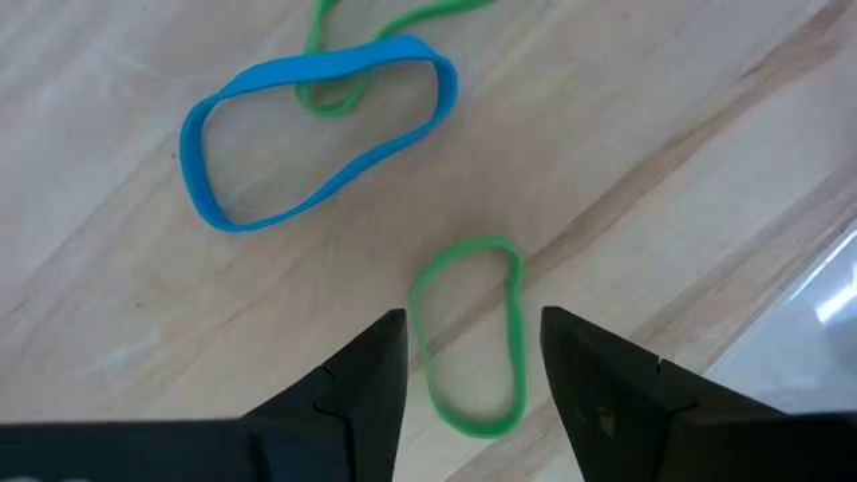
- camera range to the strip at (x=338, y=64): 4.0 in
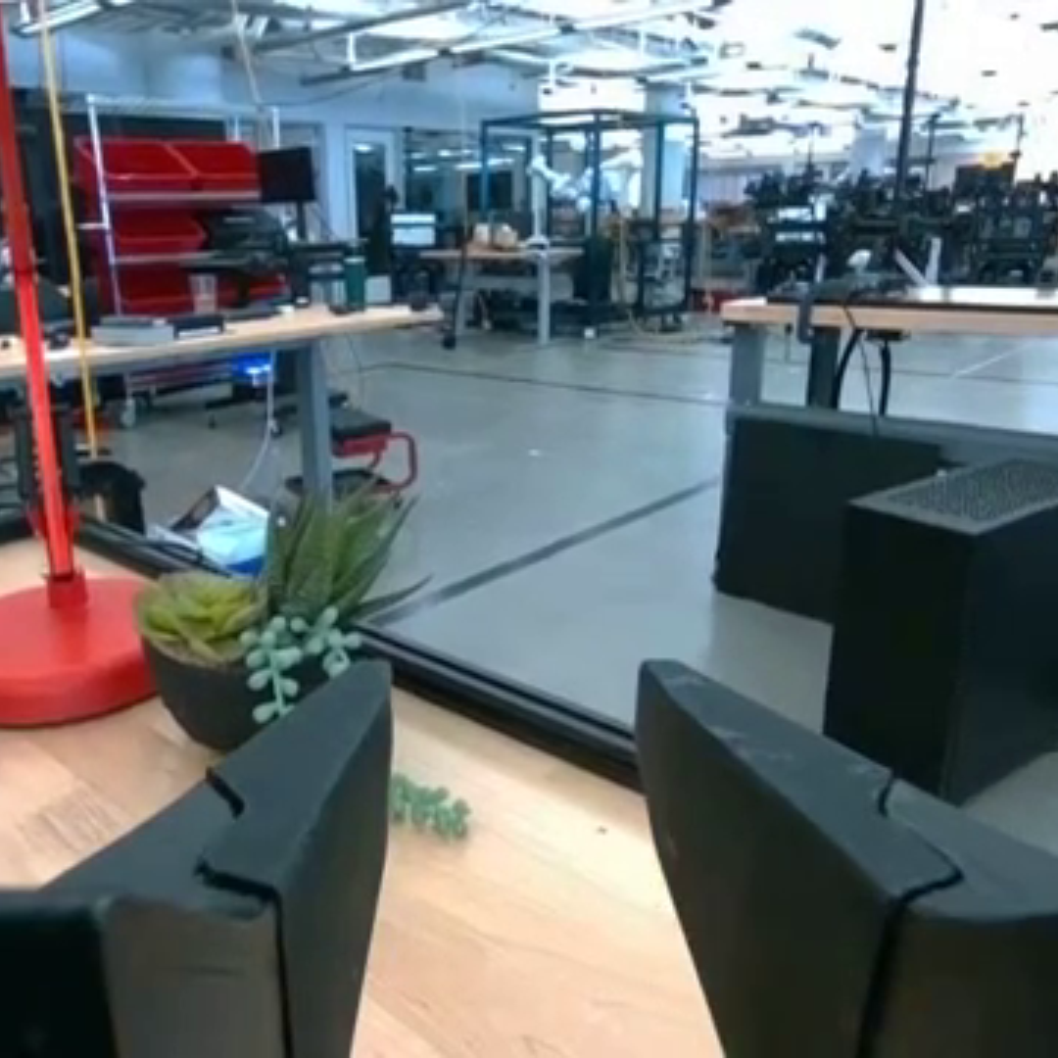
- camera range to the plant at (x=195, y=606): 17.2 in
